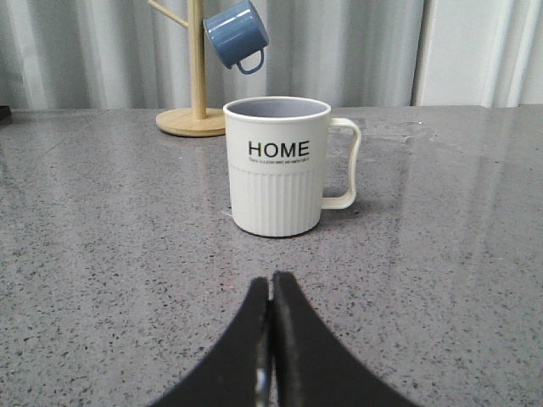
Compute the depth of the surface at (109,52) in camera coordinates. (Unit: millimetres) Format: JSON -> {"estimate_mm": 714}
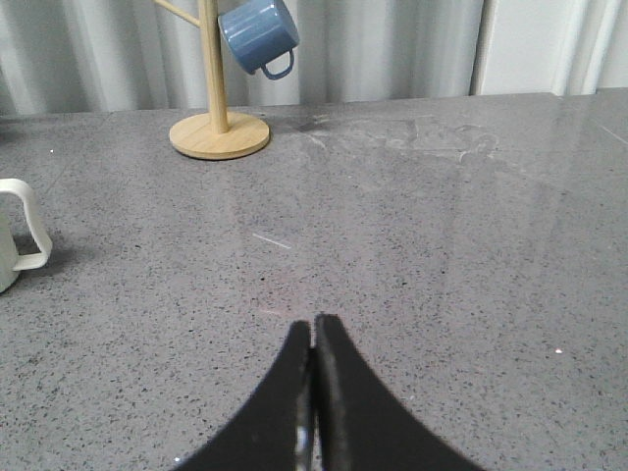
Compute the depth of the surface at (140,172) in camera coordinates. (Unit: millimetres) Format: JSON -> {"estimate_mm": 559}
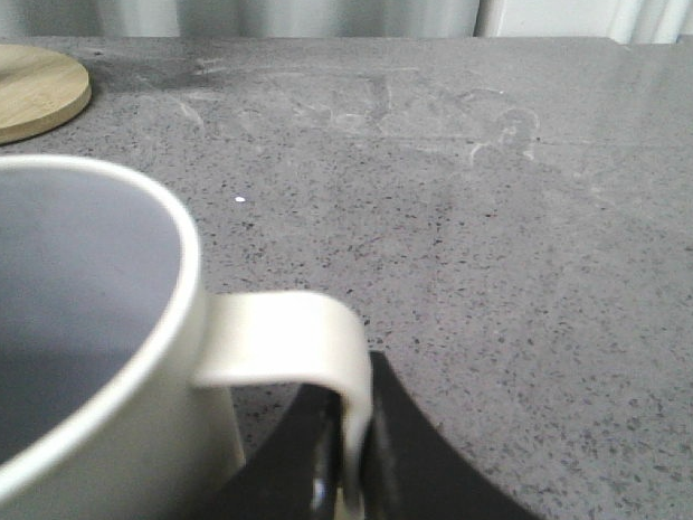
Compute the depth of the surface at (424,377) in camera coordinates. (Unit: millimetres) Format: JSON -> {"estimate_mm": 197}
